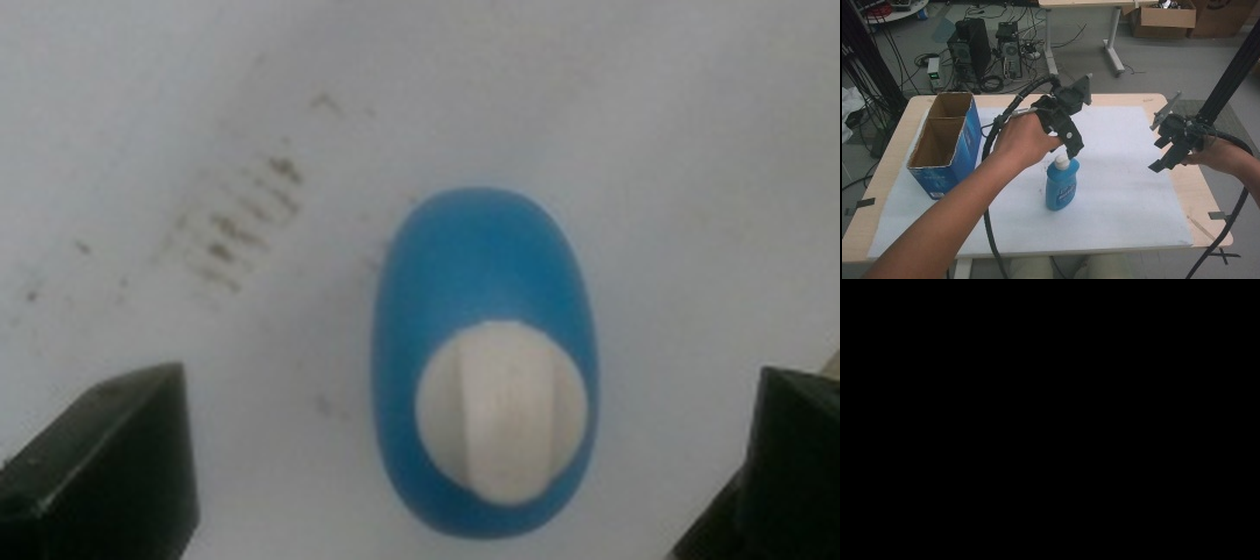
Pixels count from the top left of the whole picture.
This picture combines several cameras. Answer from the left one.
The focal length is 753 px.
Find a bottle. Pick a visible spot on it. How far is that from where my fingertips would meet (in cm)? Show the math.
Where the fingertips would meet: at (459, 434), depth ≈ 11.4 cm
Bottle: at (492, 385), depth ≈ 13.5 cm
Forward = object depth - fingertip depth = 13.5 - 11.4 = 2.1 cm
Right of the fingertips ≈ 0.8 cm
Down from the fingertips ≈ -0.7 cm
Distance = sqrt(forward^2 + right^2 + down^2) = sqrt(2.1^2 + 0.8^2 + (-0.7)^2) = 2.4 cm
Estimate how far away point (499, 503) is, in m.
0.14
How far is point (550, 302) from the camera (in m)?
0.16
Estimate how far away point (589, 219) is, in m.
0.32
